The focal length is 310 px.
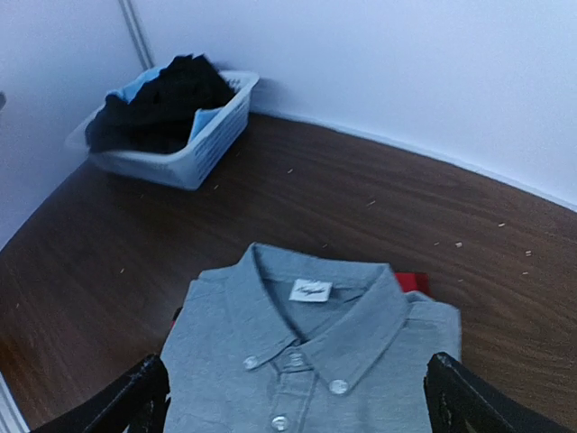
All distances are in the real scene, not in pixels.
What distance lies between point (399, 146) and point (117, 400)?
525mm

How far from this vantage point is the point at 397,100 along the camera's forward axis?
18.64 inches

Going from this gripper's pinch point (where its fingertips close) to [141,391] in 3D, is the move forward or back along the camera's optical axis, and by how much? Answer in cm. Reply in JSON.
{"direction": "back", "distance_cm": 2.0}

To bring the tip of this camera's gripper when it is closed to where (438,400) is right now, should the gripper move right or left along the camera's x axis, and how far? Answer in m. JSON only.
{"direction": "right", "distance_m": 0.047}

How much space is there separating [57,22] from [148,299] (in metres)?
0.660

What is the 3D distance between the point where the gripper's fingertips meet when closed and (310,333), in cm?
15.6

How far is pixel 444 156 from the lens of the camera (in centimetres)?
47.6

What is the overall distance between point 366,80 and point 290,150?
17.9 centimetres

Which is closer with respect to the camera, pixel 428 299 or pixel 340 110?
pixel 428 299

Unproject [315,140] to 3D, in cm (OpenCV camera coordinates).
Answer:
(3.9, -13.2, 53.3)

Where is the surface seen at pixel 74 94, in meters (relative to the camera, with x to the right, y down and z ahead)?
(-0.537, -0.296, 0.577)

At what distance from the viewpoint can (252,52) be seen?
55.0 cm

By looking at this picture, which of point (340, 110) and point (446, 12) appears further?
point (340, 110)

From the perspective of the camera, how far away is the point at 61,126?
57.7 centimetres

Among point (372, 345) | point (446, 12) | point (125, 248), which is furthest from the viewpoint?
point (125, 248)

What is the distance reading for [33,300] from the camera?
1.228 feet

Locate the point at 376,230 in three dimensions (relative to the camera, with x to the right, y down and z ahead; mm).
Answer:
(110, 21, 396)

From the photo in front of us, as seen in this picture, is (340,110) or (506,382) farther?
(340,110)

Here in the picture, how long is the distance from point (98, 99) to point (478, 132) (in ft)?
2.810

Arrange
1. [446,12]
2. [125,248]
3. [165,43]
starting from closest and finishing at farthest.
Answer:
[446,12]
[125,248]
[165,43]

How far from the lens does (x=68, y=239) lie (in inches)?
17.82

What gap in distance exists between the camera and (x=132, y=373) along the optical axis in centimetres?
7.5

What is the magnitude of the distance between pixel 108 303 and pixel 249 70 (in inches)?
20.04

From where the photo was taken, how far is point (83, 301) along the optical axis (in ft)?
1.209

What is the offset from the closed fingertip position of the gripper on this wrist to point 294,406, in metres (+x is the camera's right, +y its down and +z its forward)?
(-0.001, 0.094, 0.114)

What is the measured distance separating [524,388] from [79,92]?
3.263 feet

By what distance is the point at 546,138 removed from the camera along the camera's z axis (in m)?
0.356
